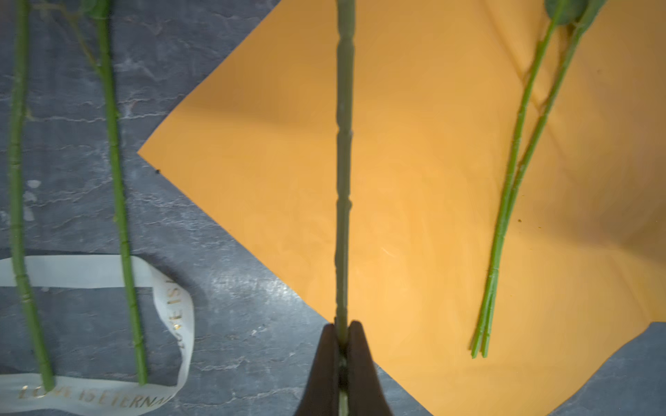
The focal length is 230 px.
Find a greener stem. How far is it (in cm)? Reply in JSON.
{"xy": [102, 22], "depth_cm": 15.1}
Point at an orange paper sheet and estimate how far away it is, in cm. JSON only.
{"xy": [244, 145], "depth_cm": 18.2}
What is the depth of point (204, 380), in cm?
21.8
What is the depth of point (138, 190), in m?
0.175
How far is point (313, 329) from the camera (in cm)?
22.9
